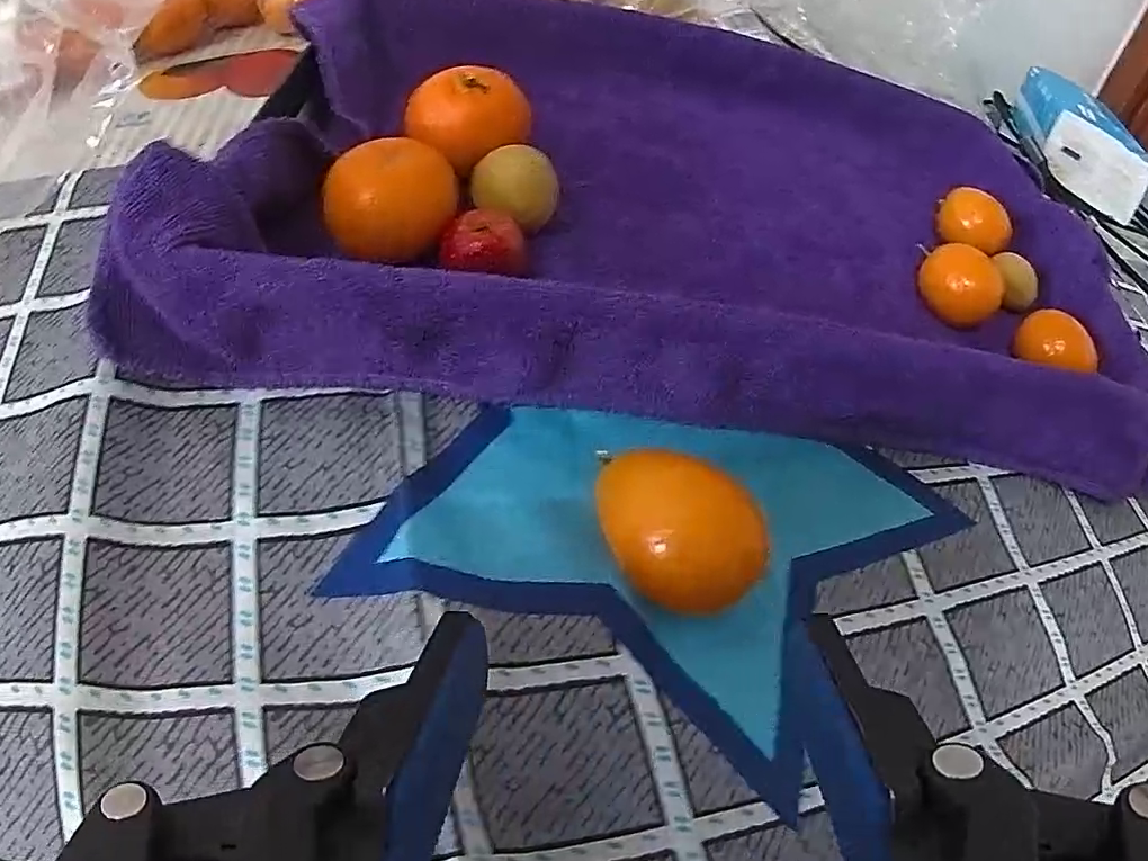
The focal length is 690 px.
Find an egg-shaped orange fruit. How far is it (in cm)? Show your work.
Position in the image: (682, 531)
Edges: (644, 449), (724, 608)
Apparent size = √((724 - 644)² + (608 - 449)²) = 178 px
Actual size ≈ 3.8 cm
Depth = focal length · actual size / apparent size = 690 · 3.8 / 178 = 14.7 cm
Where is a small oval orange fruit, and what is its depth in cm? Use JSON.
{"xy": [388, 190], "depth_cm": 16.8}
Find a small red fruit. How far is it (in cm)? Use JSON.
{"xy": [482, 241], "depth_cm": 17.5}
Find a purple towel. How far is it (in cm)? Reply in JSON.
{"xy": [726, 261], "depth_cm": 22.4}
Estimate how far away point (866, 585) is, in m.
0.172
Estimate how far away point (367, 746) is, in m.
0.076
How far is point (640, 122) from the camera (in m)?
0.268
